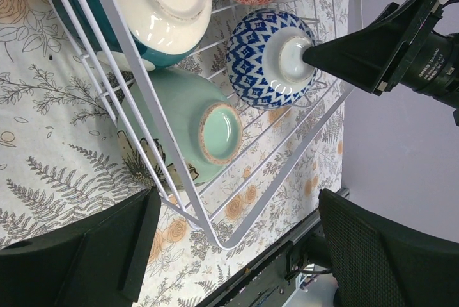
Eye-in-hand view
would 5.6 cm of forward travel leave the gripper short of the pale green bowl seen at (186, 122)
yes
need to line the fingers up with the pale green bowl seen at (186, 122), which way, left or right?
left
